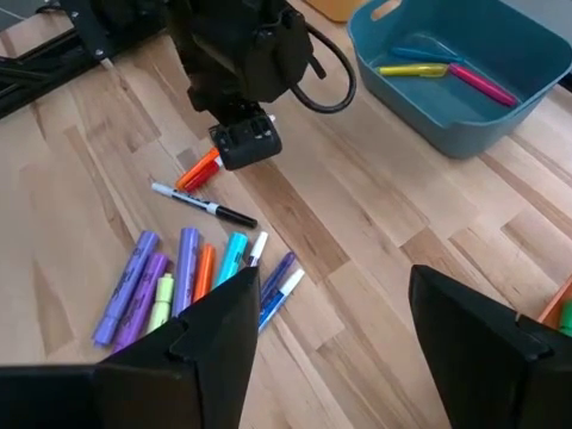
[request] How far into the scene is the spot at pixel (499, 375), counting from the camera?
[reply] around 2.5 in
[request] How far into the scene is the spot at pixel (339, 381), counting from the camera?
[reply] around 13.2 in
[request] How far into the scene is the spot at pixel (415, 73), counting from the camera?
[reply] around 18.1 in
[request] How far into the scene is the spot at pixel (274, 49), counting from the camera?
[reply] around 10.2 in
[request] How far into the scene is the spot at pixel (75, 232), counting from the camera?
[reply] around 17.7 in
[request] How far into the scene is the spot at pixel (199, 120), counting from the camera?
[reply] around 19.4 in
